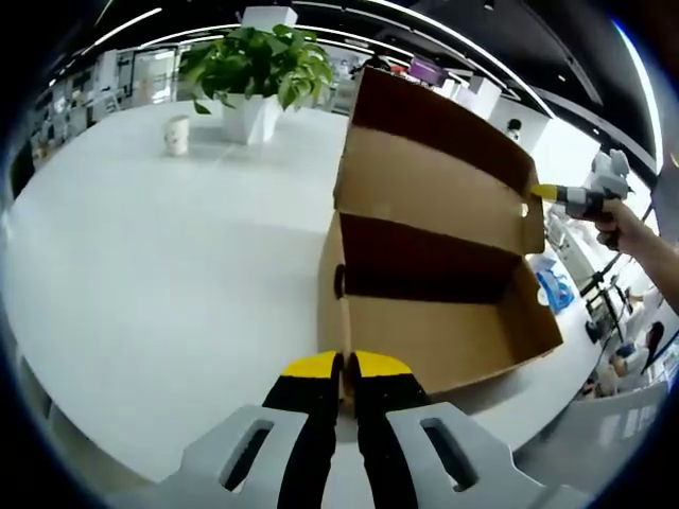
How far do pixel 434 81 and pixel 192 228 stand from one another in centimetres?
366.7

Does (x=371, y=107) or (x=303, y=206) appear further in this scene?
(x=303, y=206)

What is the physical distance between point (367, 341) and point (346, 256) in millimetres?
91

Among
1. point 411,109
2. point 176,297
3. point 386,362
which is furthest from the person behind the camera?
point 411,109

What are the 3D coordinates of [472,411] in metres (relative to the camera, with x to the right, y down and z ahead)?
(0.146, 0.184, 0.181)

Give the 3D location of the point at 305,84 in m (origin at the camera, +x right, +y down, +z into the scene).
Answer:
(-0.098, -0.393, 0.405)

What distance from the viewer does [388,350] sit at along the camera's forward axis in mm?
212

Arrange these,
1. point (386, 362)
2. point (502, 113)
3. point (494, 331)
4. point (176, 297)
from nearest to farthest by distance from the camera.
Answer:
1. point (386, 362)
2. point (176, 297)
3. point (494, 331)
4. point (502, 113)

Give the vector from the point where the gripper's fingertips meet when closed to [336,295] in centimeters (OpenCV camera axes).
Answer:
(-0.4, -2.2, 2.5)

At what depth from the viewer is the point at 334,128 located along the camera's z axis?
27.78 inches

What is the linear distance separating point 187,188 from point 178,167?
0.343 feet

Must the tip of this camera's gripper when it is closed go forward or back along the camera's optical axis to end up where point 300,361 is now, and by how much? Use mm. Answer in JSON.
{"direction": "back", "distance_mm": 30}

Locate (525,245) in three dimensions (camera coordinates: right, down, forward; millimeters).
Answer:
(279, -13, 269)

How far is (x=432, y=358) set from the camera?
0.706 ft

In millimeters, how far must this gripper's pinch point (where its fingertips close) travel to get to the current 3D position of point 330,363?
30

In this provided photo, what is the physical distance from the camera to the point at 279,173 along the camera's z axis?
401mm

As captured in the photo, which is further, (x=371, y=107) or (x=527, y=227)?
(x=527, y=227)

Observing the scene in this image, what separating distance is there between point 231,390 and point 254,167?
393 millimetres

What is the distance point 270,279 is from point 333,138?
1.803 ft

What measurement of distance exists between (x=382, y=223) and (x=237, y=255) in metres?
0.173

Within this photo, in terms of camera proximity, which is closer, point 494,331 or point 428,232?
point 428,232

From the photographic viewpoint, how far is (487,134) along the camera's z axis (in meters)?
0.221

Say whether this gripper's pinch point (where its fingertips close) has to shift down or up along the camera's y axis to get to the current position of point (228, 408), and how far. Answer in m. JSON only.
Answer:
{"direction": "down", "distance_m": 0.082}

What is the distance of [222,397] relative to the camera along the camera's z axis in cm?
14.1

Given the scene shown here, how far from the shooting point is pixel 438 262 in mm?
249

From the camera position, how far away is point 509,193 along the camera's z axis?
269mm

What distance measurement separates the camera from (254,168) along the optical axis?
0.393 m
